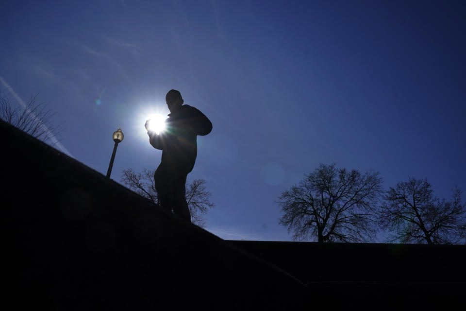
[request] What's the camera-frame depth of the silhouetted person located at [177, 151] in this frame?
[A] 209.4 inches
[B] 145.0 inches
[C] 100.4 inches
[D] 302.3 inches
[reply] [B] 145.0 inches
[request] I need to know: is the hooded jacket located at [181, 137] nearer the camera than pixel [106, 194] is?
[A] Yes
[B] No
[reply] [B] No
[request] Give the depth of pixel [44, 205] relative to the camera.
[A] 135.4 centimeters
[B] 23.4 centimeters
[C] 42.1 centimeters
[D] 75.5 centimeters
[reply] [A] 135.4 centimeters
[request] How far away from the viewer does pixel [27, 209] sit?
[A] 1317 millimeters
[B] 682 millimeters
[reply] [A] 1317 millimeters
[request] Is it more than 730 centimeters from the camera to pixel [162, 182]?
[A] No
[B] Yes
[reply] [A] No
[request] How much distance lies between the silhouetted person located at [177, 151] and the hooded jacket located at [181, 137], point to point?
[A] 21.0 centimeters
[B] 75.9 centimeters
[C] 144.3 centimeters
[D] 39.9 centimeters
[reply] [A] 21.0 centimeters
